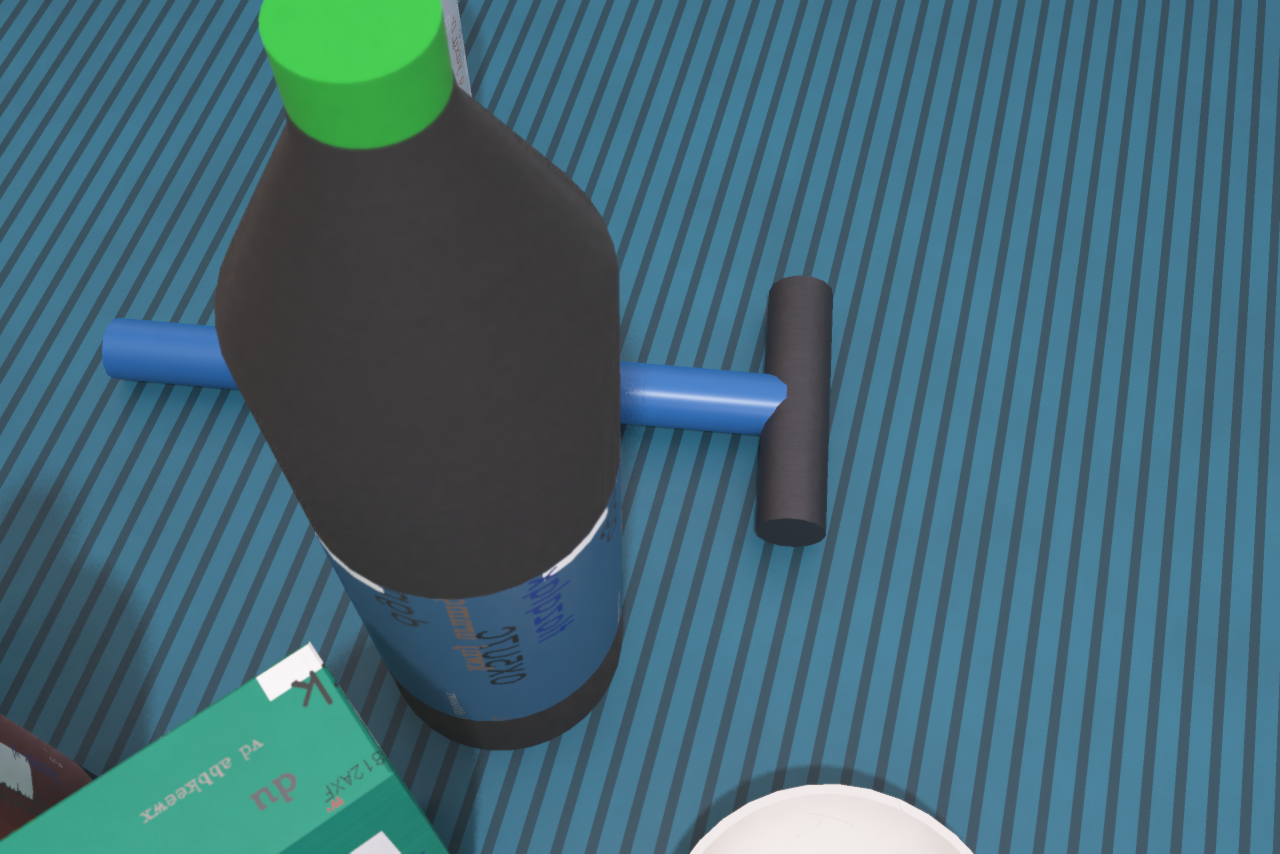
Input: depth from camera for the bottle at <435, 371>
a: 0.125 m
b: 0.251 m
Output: b
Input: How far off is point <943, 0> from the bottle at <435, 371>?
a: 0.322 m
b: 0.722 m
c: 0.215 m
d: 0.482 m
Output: d
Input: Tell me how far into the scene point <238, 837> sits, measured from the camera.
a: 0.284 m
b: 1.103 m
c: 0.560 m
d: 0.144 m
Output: a
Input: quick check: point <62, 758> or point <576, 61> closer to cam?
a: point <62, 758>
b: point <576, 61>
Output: a
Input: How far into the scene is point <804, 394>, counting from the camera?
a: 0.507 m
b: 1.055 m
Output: a
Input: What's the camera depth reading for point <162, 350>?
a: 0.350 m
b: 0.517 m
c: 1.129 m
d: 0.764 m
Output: b
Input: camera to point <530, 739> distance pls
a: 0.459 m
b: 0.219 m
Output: a
